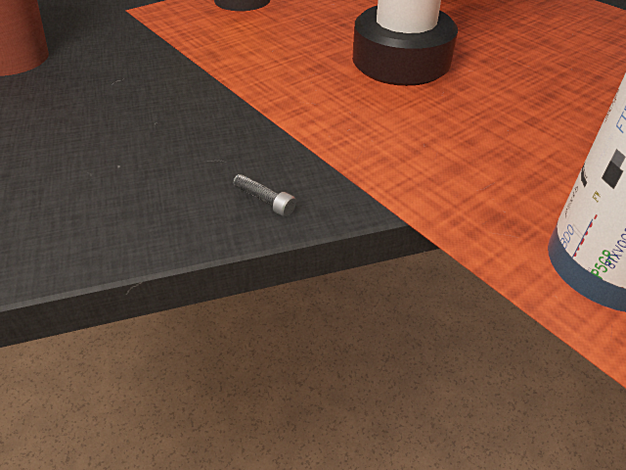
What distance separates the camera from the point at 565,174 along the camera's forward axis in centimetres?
31.5

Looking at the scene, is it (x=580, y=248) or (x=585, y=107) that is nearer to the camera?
(x=580, y=248)

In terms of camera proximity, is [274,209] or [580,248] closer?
[580,248]

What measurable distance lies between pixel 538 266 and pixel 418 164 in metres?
0.098

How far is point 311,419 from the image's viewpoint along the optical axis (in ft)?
3.311

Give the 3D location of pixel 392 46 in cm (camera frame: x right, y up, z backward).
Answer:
(5.6, 13.3, -36.8)

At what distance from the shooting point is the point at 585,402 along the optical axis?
103.8cm

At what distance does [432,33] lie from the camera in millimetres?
375

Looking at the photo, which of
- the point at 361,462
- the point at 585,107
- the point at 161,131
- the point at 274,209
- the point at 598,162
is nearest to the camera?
the point at 598,162

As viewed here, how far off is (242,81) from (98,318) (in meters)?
0.212

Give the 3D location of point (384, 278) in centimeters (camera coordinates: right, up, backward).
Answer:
(17.5, -10.6, -126.6)

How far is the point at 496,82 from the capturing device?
1.298 ft

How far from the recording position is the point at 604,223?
0.731 feet

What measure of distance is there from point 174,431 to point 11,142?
78.8 cm

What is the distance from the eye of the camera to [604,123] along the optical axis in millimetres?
219

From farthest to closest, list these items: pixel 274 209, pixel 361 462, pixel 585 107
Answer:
pixel 361 462 > pixel 585 107 > pixel 274 209

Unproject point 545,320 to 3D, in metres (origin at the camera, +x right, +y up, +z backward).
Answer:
(0.106, -0.039, -0.238)

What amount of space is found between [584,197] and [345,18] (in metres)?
0.322

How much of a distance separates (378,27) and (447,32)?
5.0 centimetres

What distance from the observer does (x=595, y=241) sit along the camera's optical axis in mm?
230

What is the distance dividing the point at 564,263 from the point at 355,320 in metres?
0.942

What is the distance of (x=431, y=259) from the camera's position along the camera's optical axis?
1.311m

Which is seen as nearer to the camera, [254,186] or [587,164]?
[587,164]
